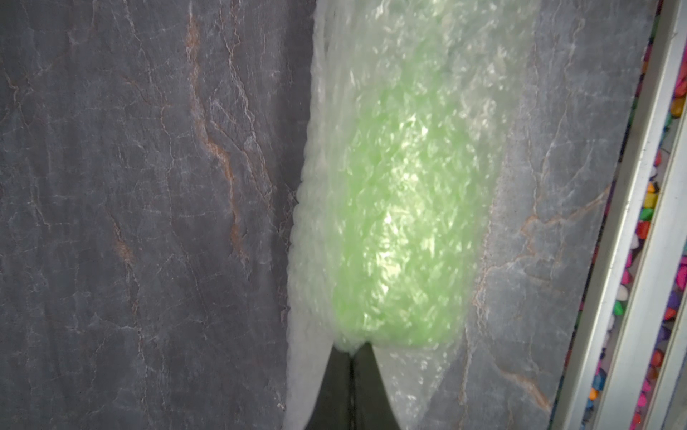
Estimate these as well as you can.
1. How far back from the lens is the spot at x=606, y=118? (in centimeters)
14.8
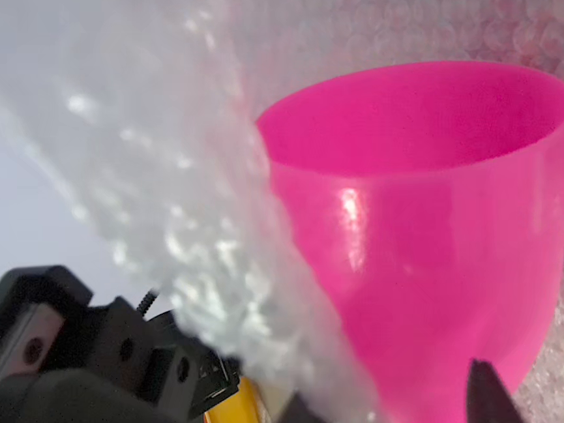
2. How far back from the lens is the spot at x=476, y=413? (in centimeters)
8.0
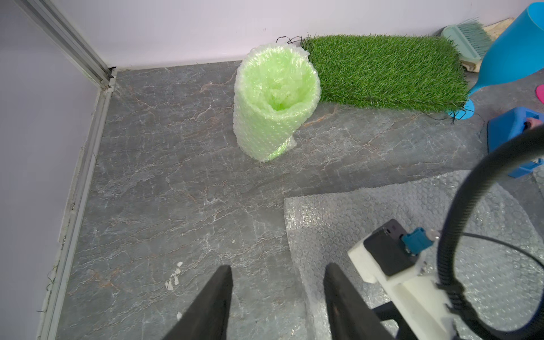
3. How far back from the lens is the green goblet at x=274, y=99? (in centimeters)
24.5
